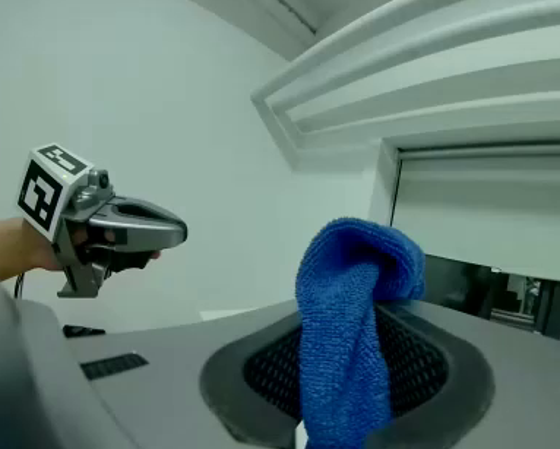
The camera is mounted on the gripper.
Input: how far away is the spot at pixel (227, 225) from the camera in this shot
Report lengths in m. Digits only.
Output: 1.60
Input: What is the distance between the spot at pixel (344, 60) and the spot at pixel (152, 88), measured point to point (m)? Digits only.
Output: 1.35
Input: Please tell me the depth of the spot at pixel (152, 88) as seen from the camera. Report lengths in m. Digits only.
Output: 1.22
Input: In terms of distance to the camera, which is greater: the spot at pixel (471, 198) or the spot at pixel (202, 186)?
Output: spot at pixel (202, 186)
Input: i need the depth for the spot at pixel (379, 206)
Report lengths in m. Digits only.
Output: 1.18
Input: What distance is the spot at pixel (344, 60) from the camera at (m)? Digits only.
Output: 1.35
